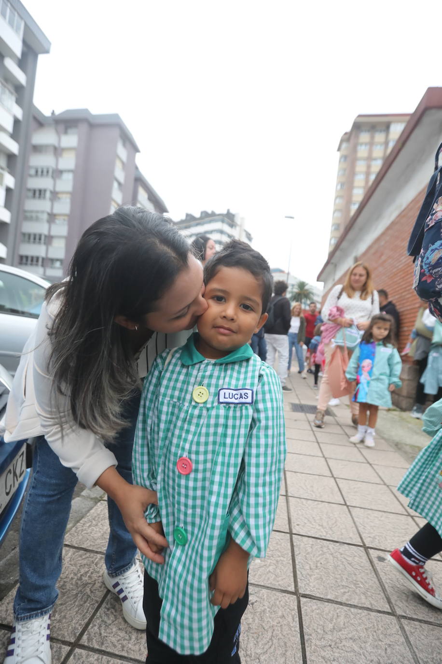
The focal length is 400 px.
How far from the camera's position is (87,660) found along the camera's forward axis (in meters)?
1.34

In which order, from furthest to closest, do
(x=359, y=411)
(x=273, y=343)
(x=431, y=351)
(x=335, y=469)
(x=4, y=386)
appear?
1. (x=273, y=343)
2. (x=431, y=351)
3. (x=359, y=411)
4. (x=335, y=469)
5. (x=4, y=386)

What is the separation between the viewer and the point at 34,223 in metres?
38.3

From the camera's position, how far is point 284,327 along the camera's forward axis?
6863 millimetres

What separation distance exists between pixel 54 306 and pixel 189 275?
0.42 m

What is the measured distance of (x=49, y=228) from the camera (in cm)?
3812

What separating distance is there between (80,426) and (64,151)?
43522 millimetres

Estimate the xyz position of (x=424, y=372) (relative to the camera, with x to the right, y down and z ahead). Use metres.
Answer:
(2.90, 0.57, 5.71)

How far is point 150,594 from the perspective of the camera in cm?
116

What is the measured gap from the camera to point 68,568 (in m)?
1.81

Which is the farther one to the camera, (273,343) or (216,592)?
(273,343)

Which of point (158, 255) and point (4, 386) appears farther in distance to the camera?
point (4, 386)

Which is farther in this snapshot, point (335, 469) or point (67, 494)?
point (335, 469)

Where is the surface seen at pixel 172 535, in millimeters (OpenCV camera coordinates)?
(-126, 533, 1054)

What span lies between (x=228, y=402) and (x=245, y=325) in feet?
0.72

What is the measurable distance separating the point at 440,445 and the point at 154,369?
1315mm

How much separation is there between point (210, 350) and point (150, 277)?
0.29 m

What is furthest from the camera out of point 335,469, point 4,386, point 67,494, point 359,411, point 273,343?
point 273,343

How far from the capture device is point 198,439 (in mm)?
1021

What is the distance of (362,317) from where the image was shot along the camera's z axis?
15.3 ft

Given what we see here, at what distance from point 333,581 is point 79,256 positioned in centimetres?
182

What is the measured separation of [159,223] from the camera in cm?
109

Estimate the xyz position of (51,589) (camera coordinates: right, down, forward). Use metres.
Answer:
(-0.59, 0.89, 1.39)
